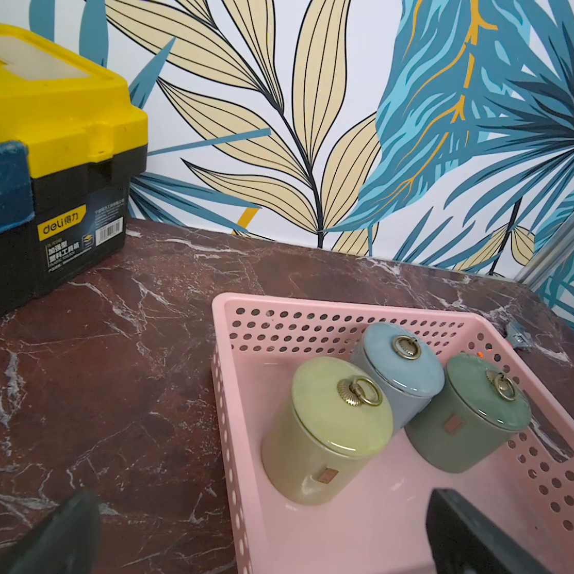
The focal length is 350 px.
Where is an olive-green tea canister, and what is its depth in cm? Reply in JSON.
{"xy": [330, 430], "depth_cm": 23.4}
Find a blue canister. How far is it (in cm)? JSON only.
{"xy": [392, 355], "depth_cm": 30.3}
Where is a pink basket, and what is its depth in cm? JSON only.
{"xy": [340, 557], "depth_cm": 26.6}
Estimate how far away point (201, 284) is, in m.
0.439
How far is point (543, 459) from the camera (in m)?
0.347
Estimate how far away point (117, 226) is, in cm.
40.4
